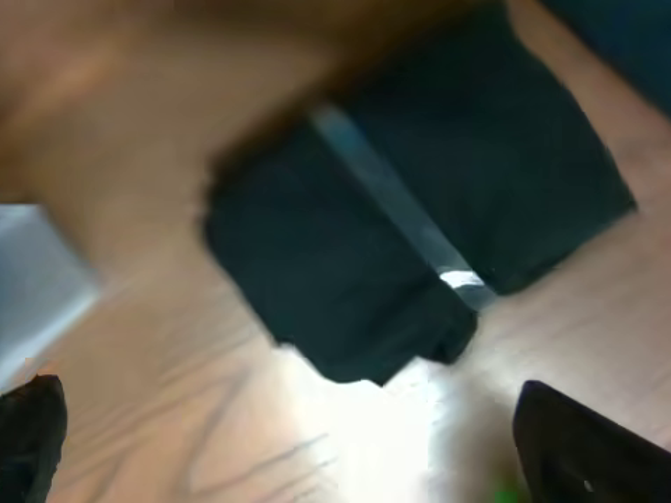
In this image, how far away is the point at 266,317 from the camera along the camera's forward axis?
218mm

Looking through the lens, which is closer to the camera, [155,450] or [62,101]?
[62,101]

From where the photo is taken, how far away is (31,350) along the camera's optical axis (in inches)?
7.95

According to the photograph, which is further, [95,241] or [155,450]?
[155,450]

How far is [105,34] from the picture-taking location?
23.1cm

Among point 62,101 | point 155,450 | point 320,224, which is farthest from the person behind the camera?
point 155,450

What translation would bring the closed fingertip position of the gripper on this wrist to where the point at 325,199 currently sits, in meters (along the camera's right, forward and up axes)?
(0.005, 0.111, 0.058)

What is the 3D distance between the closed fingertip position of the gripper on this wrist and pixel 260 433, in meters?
0.204

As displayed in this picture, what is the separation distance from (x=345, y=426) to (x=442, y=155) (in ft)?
0.564

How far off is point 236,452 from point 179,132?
198 mm

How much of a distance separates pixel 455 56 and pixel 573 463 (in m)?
0.169

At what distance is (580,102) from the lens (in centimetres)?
24.0

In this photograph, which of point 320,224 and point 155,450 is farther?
point 155,450

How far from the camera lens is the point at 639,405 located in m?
0.275

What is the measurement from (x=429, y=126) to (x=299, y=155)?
0.189 ft

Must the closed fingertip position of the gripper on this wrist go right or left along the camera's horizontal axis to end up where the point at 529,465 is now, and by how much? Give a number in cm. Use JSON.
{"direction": "right", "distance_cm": 4.8}

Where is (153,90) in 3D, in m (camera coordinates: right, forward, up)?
(-0.099, 0.237, 0.088)

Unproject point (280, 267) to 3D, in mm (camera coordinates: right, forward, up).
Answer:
(-26, 211, -8)

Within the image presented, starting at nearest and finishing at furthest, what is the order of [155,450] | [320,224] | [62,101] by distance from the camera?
[320,224]
[62,101]
[155,450]

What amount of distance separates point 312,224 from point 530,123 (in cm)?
10.1

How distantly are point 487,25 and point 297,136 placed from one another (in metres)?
0.093

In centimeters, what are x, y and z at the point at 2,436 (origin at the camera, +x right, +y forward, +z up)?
(-5.6, 7.0, -3.1)

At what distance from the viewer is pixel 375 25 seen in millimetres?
232

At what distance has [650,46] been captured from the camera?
21.8cm

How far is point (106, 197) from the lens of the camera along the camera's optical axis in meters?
0.249

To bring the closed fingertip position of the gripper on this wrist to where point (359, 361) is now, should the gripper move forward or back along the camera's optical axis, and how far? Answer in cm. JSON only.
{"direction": "forward", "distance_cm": 12.4}

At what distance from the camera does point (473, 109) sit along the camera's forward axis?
19.8 cm
